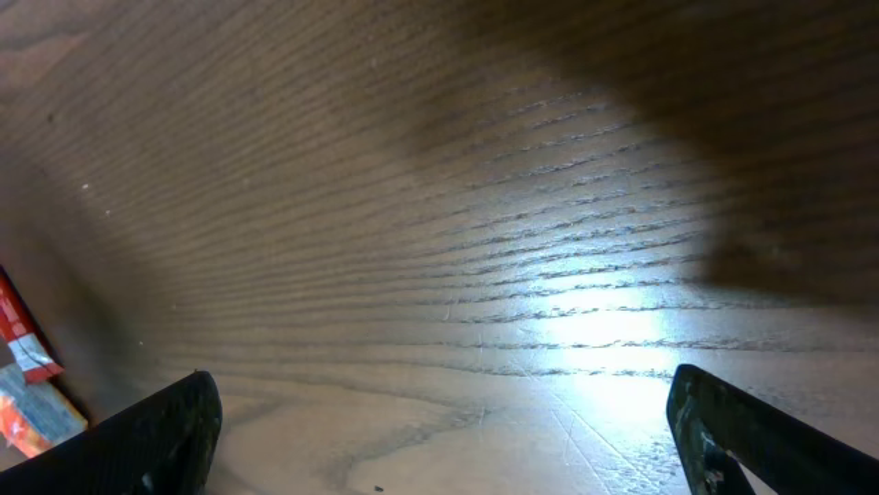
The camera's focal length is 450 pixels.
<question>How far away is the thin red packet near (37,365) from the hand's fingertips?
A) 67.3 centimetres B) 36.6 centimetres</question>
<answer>B)</answer>
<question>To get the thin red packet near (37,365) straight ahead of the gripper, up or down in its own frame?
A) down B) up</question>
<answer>A)</answer>
